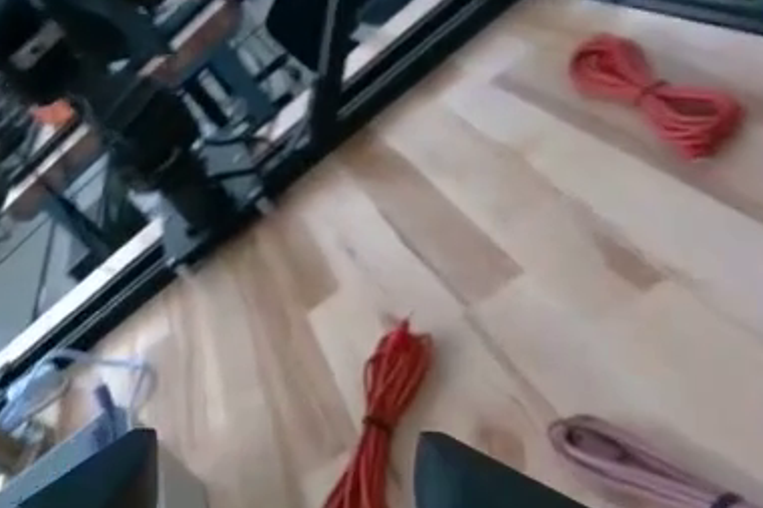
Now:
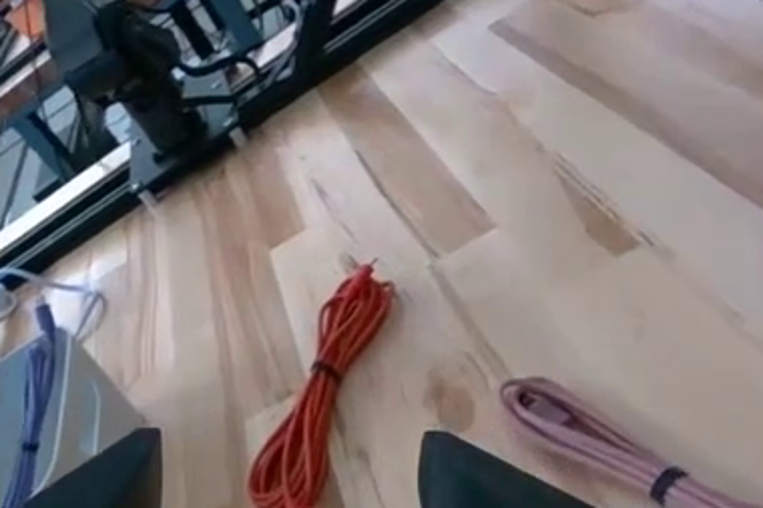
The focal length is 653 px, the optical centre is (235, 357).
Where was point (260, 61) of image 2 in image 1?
[275, 133]
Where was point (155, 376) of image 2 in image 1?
[211, 443]
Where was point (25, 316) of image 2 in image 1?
[78, 394]
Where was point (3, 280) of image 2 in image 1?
[54, 360]
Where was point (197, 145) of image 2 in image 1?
[226, 218]
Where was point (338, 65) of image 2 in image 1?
[351, 129]
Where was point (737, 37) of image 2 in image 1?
[732, 71]
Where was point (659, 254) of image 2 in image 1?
[686, 285]
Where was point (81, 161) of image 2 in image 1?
[113, 237]
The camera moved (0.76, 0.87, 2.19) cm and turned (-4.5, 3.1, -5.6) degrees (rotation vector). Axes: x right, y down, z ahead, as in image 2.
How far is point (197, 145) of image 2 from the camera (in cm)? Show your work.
Same point in image 1: (226, 218)
Lens distortion: small
Corrected for the turn = (226, 218) rotated by (4.5, -3.1, 5.6) degrees = (207, 161)
Disparity in y = 161 - 145 = 16 px
Pixels from centre = 161 - 357 = -196 px
Depth = (focal length × move down - pixels from centre × move ahead) / disparity = (653 × 0.87 - (-196) × 2.19) / 16 = (568.11 - (-429.24)) / 16 = 997.35 / 16 = 62.3 cm
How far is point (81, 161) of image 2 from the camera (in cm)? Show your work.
Same point in image 1: (113, 237)
Lens distortion: small
Corrected for the turn = (113, 237) rotated by (4.5, -3.1, 5.6) degrees = (89, 168)
Disparity in x = 89 - 81 = 8 px, too small to triangulate
Estimated depth ≈ 180.7 cm
